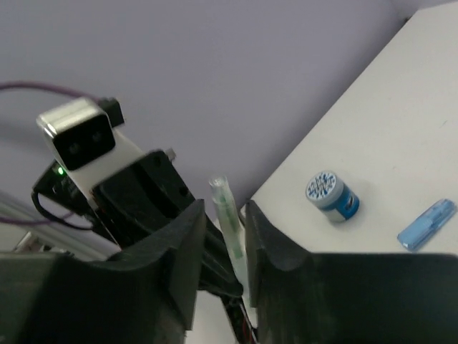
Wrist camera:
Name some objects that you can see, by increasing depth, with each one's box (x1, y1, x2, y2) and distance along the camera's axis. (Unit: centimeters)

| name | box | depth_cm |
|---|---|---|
| blue plastic case | [397, 199, 457, 252] | 37.1 |
| blue jar | [306, 171, 359, 222] | 46.1 |

